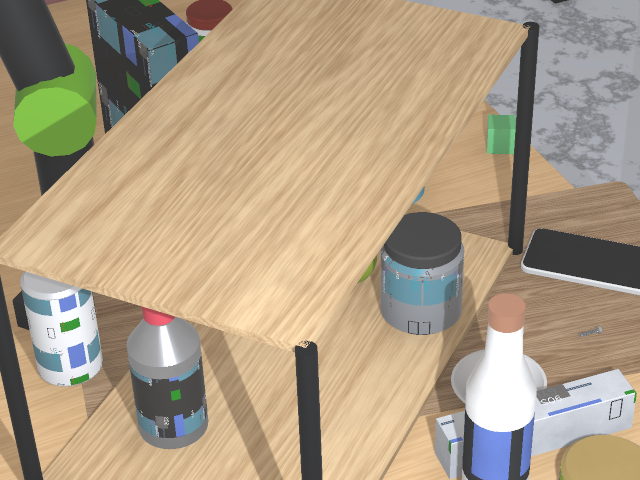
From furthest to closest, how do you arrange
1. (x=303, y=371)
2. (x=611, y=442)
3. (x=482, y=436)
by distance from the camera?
1. (x=611, y=442)
2. (x=482, y=436)
3. (x=303, y=371)

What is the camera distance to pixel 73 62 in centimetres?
153.0

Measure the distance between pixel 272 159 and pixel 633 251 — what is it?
0.509 m

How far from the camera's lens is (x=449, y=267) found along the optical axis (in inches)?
56.97

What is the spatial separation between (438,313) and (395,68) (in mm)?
258

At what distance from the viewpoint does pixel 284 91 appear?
135.6 cm

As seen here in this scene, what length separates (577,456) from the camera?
132.1cm

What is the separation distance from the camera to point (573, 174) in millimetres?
3196

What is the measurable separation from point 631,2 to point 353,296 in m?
2.465

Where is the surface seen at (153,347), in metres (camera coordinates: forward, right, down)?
(1.313, -0.150, 0.097)

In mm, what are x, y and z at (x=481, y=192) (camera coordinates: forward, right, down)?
(1701, 188, -55)

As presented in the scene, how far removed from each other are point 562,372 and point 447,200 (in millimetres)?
308

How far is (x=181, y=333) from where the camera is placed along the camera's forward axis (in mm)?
1321

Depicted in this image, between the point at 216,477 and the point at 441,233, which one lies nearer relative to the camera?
the point at 216,477

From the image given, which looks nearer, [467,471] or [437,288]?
[467,471]

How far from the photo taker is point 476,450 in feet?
4.146

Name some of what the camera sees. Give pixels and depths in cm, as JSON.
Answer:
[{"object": "can", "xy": [62, 330], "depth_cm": 141.1}, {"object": "bottle", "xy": [167, 380], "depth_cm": 132.4}]

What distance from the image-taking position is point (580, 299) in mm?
1545
